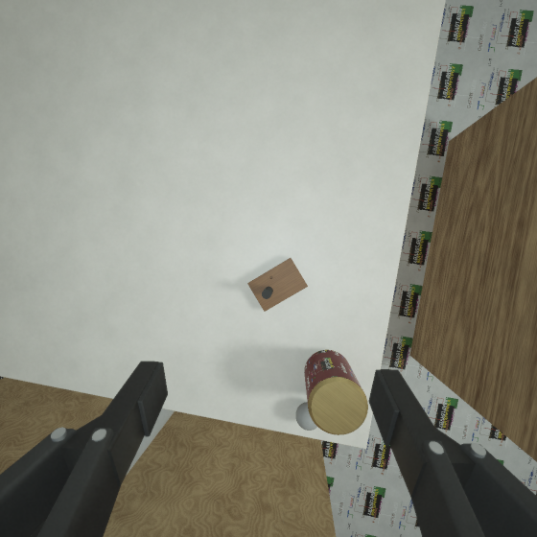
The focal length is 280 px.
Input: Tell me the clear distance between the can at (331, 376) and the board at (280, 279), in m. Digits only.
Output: 0.100
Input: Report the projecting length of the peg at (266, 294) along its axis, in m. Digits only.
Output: 0.041
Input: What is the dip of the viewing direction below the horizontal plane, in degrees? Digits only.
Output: 85
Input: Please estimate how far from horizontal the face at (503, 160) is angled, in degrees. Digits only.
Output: 90
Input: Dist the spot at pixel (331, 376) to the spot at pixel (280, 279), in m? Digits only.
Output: 0.157
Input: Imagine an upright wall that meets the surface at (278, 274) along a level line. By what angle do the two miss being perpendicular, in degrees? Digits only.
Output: 1
